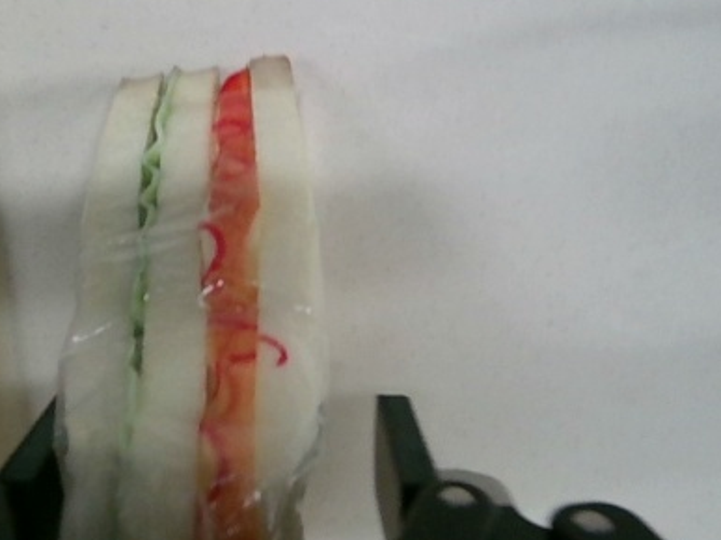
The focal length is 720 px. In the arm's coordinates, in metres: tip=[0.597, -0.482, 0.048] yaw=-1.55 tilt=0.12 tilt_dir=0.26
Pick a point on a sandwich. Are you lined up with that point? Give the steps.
Sandwich: pixel (194, 351)
Going straight down, the gripper lands at: (236, 421)
Gap right in the picture ~ -0.005 m
Gap up in the picture ~ 0.023 m
Picture right, in the arm's axes = (cos(yaw), sin(yaw)) = (cos(-1.55), sin(-1.55)) = (0.021, -1.000)
Picture up, in the arm's axes = (-sin(yaw), cos(yaw)) = (1.000, 0.021)
Move = gap right * picture right + gap up * picture up = -0.005 * (0.021, -1.000) + 0.023 * (1.000, 0.021) = (0.023, 0.005) m
New position = tip + move = (0.597, -0.482) + (0.023, 0.005) = (0.620, -0.477) m
Distance to move = sqrt(0.023**2 + 0.005**2) = 0.024 m
Lined up (within 0.02 m)? 0.024 >= 0.02, so no
